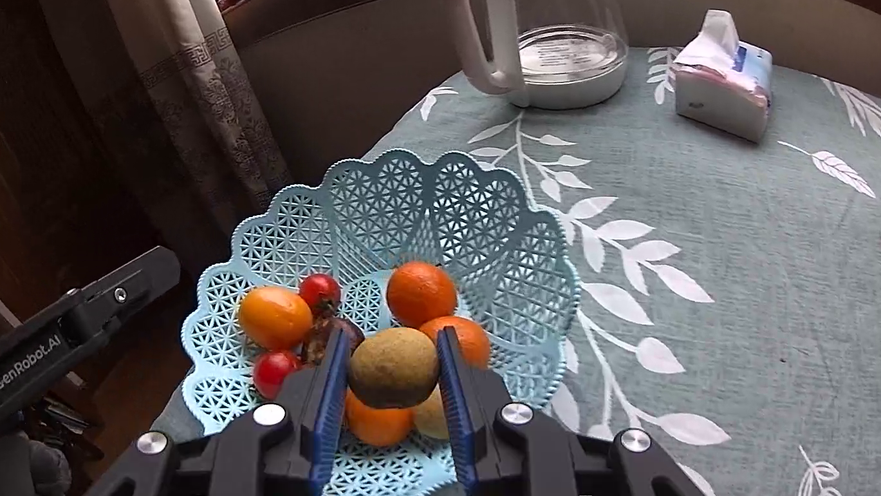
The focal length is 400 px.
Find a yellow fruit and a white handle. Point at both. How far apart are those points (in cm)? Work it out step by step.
Yellow fruit: pixel (394, 369), depth: about 10.8 cm
White handle: pixel (501, 75), depth: about 35.0 cm
Gap in the image plane: about 22.0 cm
Depth gap = 35.0 - 10.8 = 24.2 cm
Straight-line distance = sqrt(gap in the image plane^2 + depth gap^2) = sqrt(22.0^2 + 24.2^2) = 32.7 cm
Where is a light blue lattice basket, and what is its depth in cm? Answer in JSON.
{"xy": [394, 209], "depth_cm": 27.2}
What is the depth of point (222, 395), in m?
0.193
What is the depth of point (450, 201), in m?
0.254
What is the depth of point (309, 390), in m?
0.089
